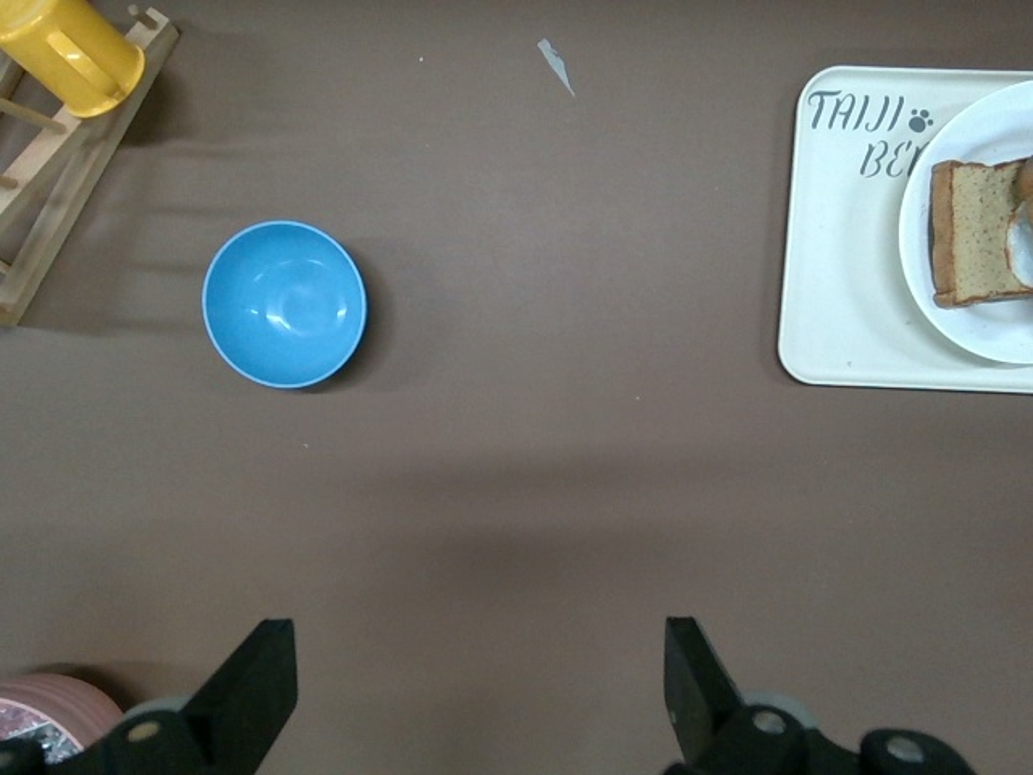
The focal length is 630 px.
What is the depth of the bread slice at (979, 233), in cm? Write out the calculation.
Physical span ~ 11.0 cm
Edge pixels: (975, 164), (983, 300)
Apparent span = sqrt((983 - 975)**2 + (300 - 164)**2) = 136 px
Depth = focal length * physical span / apparent span = 630 * 11.0 / 136 = 51.0 cm
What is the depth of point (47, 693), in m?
0.538
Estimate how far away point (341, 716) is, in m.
0.593
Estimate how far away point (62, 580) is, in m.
0.590
